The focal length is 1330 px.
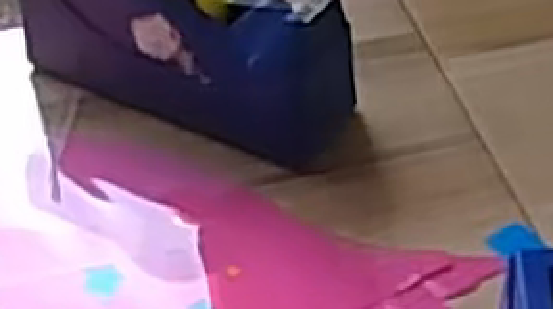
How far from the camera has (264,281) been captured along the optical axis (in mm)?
725

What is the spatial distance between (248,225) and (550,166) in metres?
0.181

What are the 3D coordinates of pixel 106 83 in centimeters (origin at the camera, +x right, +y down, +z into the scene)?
(-10.4, -4.4, 83.3)

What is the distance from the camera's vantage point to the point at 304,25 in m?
0.742

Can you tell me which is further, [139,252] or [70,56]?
[70,56]

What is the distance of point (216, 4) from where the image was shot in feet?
2.555

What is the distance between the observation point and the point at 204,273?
0.733 m

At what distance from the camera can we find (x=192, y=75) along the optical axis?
0.784 metres

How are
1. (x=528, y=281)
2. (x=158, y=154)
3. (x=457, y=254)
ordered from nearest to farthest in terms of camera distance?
1. (x=528, y=281)
2. (x=457, y=254)
3. (x=158, y=154)

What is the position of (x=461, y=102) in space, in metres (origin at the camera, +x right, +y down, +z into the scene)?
(0.116, -0.032, 0.828)

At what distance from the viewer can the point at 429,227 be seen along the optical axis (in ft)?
2.439

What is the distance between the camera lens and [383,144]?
801 millimetres

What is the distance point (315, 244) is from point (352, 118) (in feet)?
0.345

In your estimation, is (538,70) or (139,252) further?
(538,70)

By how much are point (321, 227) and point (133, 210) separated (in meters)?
0.109

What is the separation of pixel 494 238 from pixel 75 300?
229 mm

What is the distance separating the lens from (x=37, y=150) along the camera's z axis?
80.3cm

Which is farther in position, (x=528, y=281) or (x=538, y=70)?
(x=538, y=70)

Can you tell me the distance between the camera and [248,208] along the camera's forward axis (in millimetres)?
767

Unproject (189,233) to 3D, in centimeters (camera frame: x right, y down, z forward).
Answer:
(-4.8, 4.4, 75.5)

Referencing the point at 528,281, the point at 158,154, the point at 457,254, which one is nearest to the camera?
the point at 528,281

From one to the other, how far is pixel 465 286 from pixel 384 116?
147 millimetres

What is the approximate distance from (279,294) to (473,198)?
0.129m
